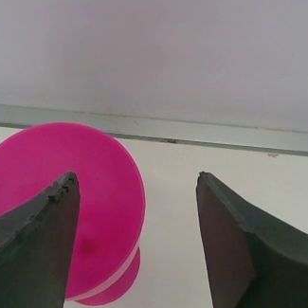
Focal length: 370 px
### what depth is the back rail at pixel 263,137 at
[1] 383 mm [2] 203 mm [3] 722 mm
[1]

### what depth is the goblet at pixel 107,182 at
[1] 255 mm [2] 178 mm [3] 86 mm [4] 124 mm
[2]

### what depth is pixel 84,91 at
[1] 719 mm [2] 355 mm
[2]

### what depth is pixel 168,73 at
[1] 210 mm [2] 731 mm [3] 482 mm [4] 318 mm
[4]

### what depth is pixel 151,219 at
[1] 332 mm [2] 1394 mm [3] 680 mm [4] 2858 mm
[1]

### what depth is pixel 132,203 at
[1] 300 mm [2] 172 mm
[2]

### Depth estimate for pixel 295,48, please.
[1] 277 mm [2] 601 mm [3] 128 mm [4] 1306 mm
[1]

